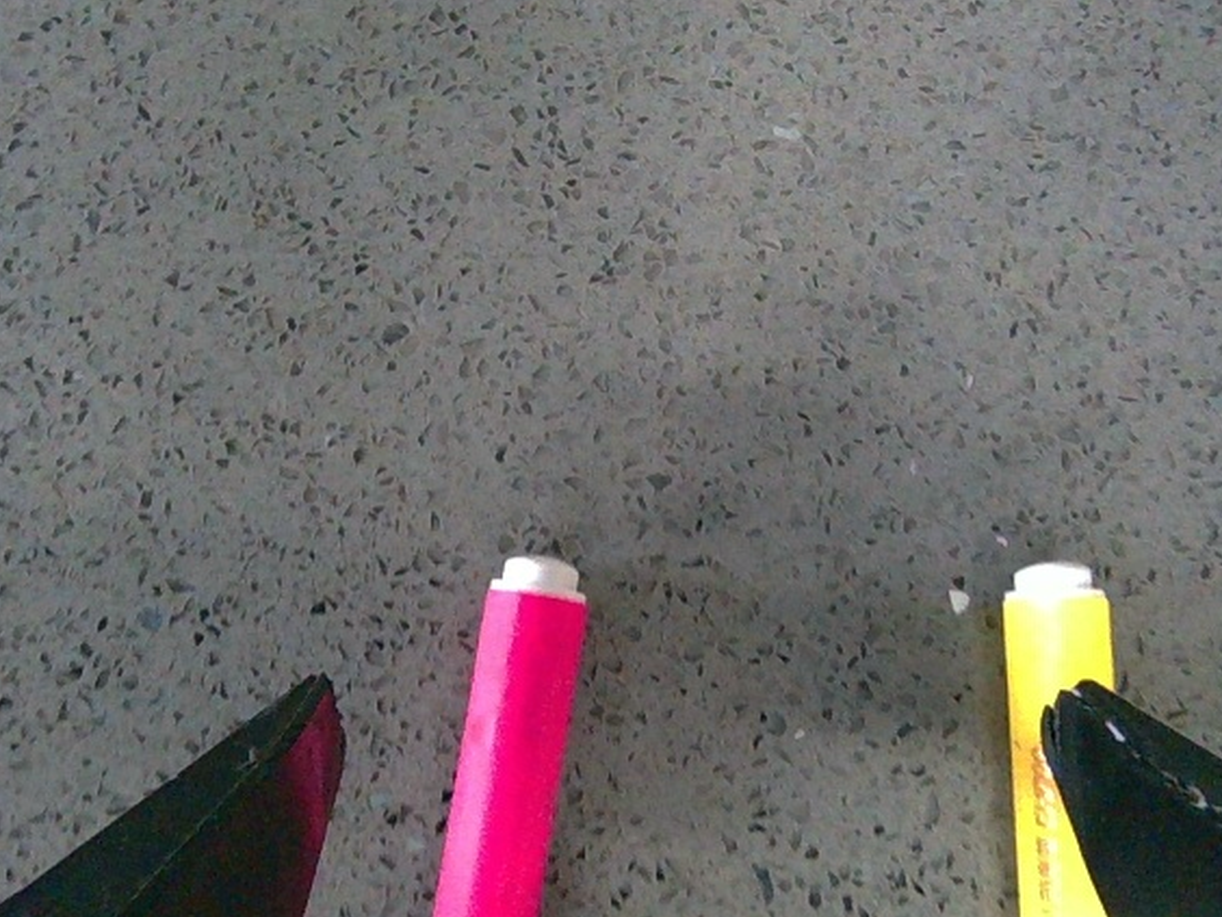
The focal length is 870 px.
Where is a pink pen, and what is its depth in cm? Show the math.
Pixel: (536, 610)
Opposite edges: (456, 785), (554, 802)
Size in the image = sqrt((554 - 456)^2 + (802 - 785)^2) = 99 px
Actual size ≈ 1.5 cm
Distance = focal length * actual size / size in the image = 870 * 1.5 / 99 = 13.2 cm
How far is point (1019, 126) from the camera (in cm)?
15.8
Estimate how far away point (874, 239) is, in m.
0.153
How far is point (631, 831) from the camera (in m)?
0.136
